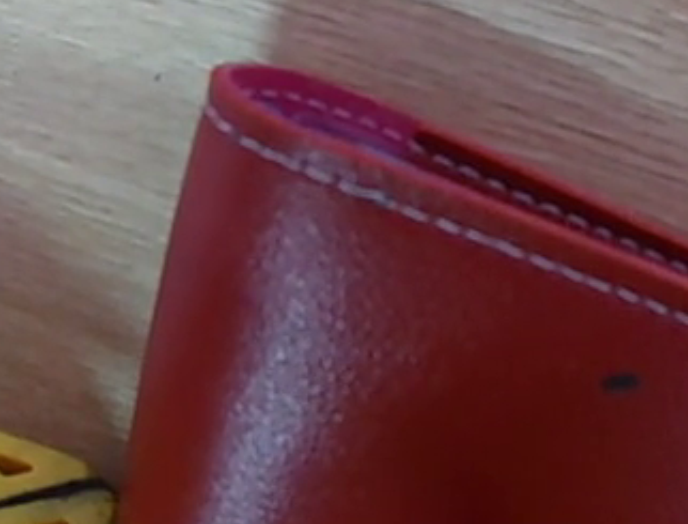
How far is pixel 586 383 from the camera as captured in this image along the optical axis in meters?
0.085

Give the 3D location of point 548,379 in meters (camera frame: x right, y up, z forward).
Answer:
(0.020, -0.012, 0.086)

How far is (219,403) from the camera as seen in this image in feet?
0.321

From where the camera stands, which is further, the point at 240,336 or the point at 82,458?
the point at 82,458

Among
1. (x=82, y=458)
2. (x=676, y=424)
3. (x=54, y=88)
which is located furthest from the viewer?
(x=82, y=458)

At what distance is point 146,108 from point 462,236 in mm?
43

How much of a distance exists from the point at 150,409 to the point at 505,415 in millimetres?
44

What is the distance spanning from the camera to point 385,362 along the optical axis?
90 millimetres

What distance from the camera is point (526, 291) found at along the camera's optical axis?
3.28 inches

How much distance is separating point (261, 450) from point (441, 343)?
0.025 metres

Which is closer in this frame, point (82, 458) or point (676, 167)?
point (676, 167)

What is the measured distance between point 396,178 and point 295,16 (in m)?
0.024

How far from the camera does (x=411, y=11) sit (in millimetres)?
90

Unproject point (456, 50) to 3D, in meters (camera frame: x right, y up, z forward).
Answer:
(0.011, 0.022, 0.090)

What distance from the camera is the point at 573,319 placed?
83mm

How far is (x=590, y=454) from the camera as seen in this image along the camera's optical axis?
0.287 feet

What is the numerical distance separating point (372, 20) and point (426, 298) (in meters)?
0.029

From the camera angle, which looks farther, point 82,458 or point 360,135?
point 82,458

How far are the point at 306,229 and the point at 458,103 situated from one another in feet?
0.069

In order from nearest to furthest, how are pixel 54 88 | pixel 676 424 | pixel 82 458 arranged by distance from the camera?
pixel 676 424
pixel 54 88
pixel 82 458

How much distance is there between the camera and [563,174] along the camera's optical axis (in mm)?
92

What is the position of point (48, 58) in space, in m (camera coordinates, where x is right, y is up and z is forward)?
(-0.037, 0.024, 0.105)

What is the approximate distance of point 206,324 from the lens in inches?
3.77
